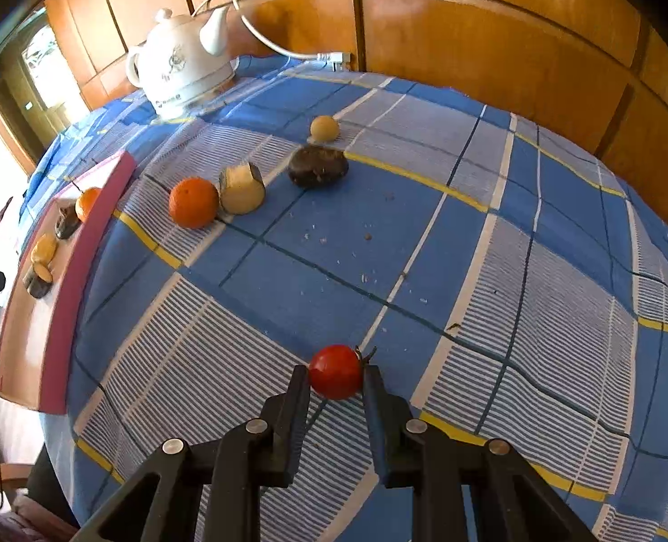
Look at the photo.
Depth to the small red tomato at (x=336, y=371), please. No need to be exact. 112 millimetres
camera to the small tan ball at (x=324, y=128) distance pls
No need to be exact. 221 millimetres
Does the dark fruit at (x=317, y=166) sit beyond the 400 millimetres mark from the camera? no
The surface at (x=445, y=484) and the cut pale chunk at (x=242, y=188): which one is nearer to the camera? the surface at (x=445, y=484)
